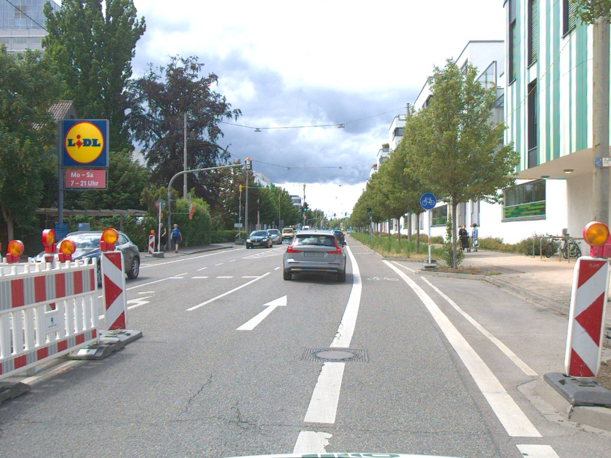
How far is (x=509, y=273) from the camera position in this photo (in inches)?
766

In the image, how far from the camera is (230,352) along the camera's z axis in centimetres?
729

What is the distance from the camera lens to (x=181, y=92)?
67.1 meters

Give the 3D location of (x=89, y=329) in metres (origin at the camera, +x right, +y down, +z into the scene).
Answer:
(-2.54, 1.13, 7.34)

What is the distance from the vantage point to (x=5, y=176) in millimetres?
29421

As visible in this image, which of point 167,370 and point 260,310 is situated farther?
point 260,310

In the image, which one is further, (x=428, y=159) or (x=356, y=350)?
(x=428, y=159)

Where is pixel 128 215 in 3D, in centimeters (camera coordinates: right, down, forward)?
(-1144, -81, 4011)

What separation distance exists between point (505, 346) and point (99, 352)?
5.05 m

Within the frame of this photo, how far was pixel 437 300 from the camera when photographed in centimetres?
1320

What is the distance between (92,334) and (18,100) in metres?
27.3

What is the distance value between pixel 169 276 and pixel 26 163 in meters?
13.8

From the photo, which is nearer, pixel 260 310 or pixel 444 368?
pixel 444 368

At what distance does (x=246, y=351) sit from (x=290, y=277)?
1063 cm

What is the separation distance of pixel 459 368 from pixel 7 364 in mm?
4519

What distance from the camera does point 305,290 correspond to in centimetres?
1494

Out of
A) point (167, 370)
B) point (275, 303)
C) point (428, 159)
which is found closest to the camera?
point (167, 370)

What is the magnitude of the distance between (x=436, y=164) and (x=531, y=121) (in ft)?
21.4

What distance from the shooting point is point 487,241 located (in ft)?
131

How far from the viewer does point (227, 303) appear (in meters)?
12.3

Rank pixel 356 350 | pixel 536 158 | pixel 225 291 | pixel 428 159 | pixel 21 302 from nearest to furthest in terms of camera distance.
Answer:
pixel 21 302
pixel 356 350
pixel 225 291
pixel 428 159
pixel 536 158

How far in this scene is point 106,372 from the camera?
6.40 meters

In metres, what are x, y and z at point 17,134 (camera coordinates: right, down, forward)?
(-14.07, -4.41, 30.41)
